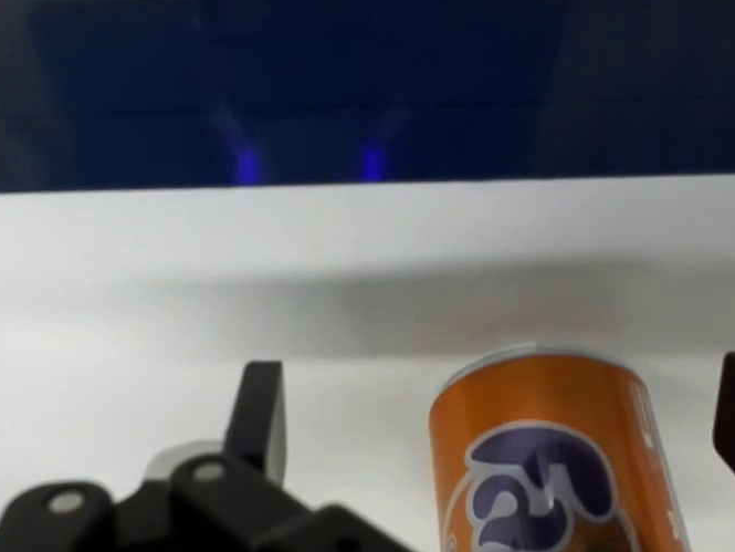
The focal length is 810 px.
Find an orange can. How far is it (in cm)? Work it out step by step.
Location: (555, 495)
Endpoints: (433, 465), (660, 448)
Apparent size = √((660 - 433)² + (465 - 448)²) = 228 px
Real size ≈ 5.5 cm
Depth = focal length · real size / apparent size = 810 · 5.5 / 228 = 19.5 cm
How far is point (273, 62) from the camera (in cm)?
17.8
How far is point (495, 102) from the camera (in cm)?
16.8
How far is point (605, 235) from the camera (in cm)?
16.8
